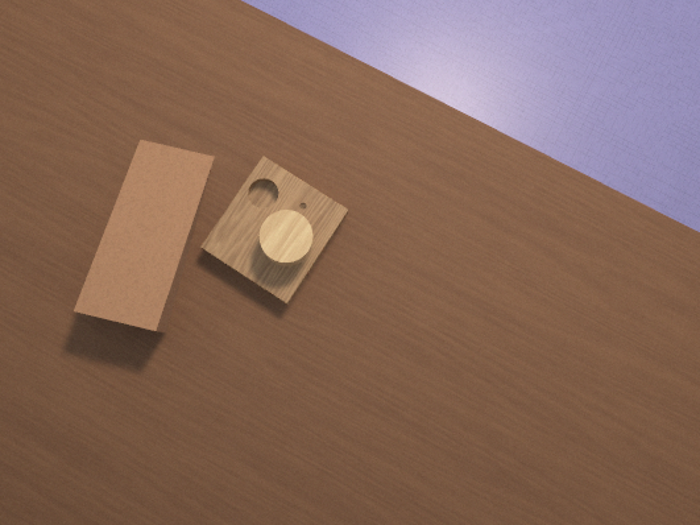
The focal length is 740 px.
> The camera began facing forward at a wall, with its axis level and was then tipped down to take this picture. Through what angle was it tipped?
83°
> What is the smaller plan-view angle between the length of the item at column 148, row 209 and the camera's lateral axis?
77°
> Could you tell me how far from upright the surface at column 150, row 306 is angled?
76°
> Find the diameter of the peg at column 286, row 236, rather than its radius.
4.6cm
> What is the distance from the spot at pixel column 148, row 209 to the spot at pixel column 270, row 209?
11.1cm
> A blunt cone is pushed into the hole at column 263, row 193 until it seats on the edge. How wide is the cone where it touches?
2.8cm
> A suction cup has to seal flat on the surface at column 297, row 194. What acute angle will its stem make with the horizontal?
90°
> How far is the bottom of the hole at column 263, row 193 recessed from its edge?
1.0cm
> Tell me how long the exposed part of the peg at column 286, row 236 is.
2.4cm
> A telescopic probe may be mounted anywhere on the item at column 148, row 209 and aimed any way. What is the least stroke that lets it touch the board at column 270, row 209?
1.3cm
